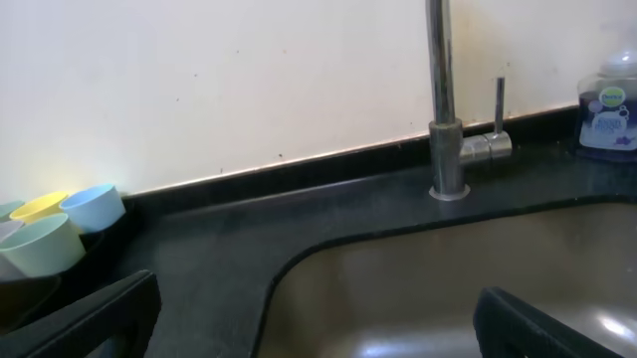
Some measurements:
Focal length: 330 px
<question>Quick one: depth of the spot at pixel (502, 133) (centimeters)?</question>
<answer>41.0 cm</answer>
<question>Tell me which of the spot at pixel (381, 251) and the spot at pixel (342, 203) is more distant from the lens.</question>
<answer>The spot at pixel (342, 203)</answer>
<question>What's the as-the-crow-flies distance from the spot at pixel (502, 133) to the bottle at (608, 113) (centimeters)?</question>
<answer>14.6 cm</answer>
